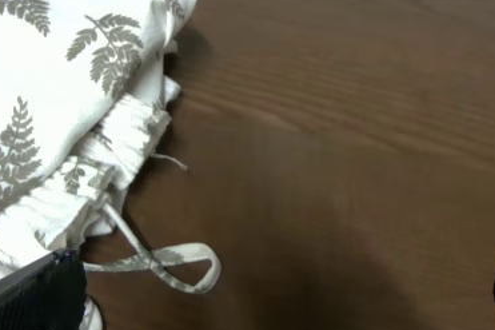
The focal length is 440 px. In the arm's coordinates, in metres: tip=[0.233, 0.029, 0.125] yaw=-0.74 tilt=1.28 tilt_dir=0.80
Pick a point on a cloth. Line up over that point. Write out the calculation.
Cloth: at (15, 15)
Where the gripper would land: below the image
Gap right in the image ≈ -0.147 m
Gap up in the image ≈ 0.169 m
Image right, in the arm's axes = (cos(yaw), sin(yaw)) = (cos(-0.74), sin(-0.74)) = (0.738, -0.674)
Image up, in the arm's axes = (-sin(yaw), cos(yaw)) = (0.674, 0.738)
Move = gap right × image right + gap up × image up = -0.147 × (0.738, -0.674) + 0.169 × (0.674, 0.738) = (0.005, 0.224) m
Goal = tip + move = (0.233, 0.029) + (0.005, 0.224) = (0.238, 0.253) m
Length of the move = √(0.005² + 0.224²) = 0.224 m
Lined up before the move (within 0.02 m)? 0.224 ≥ 0.02, so no
